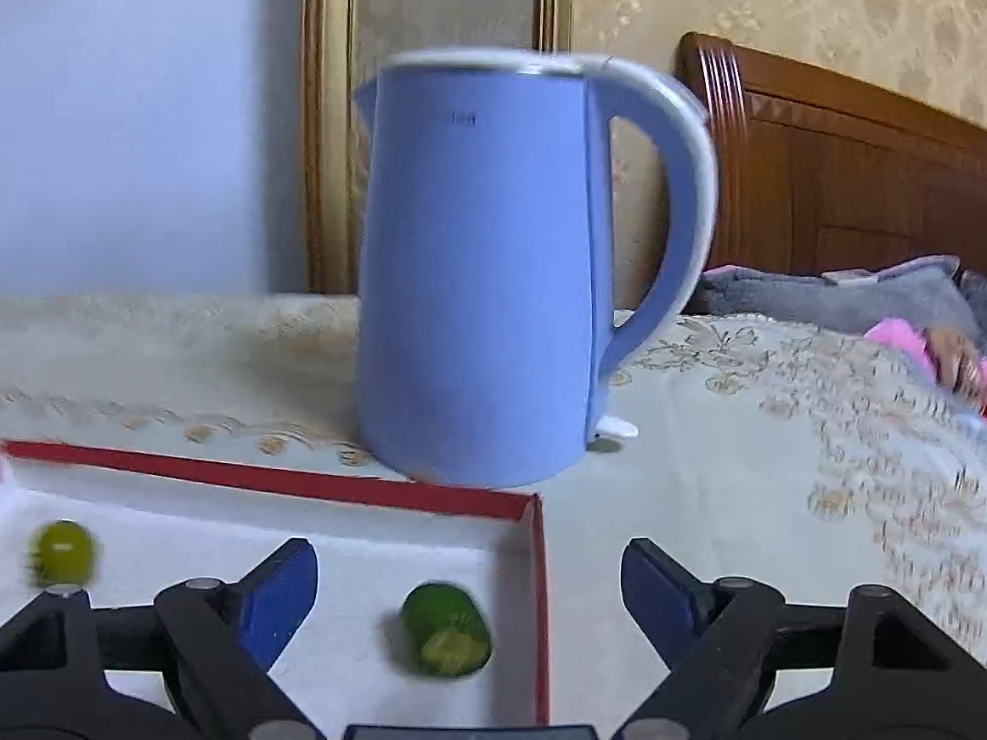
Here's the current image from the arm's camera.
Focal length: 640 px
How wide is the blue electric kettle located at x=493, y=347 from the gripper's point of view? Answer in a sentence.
That'd be about 18.8 cm.
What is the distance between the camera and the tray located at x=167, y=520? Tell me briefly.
30.4 cm.
